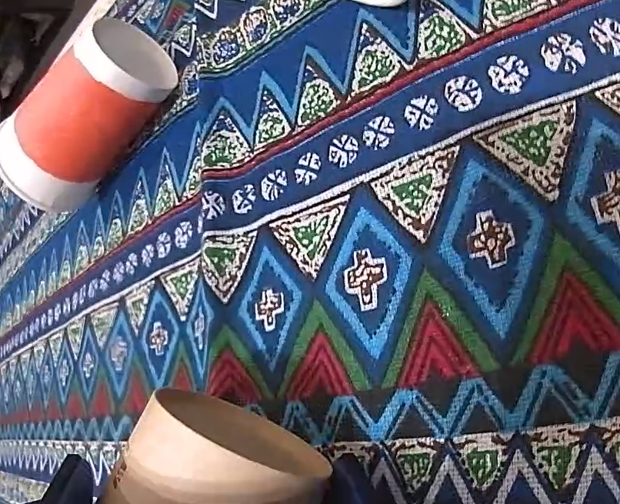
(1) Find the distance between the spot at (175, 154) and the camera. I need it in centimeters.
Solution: Somewhere near 21.1 cm.
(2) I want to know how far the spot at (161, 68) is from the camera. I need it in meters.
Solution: Roughly 0.219 m from the viewpoint.
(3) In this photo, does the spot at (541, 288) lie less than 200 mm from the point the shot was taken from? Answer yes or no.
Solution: Yes.
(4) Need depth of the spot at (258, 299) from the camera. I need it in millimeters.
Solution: Somewhere near 155 mm.
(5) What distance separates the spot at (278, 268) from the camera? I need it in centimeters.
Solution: Estimated at 15.2 cm.
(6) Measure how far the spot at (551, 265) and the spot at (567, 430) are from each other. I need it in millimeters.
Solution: ~35 mm
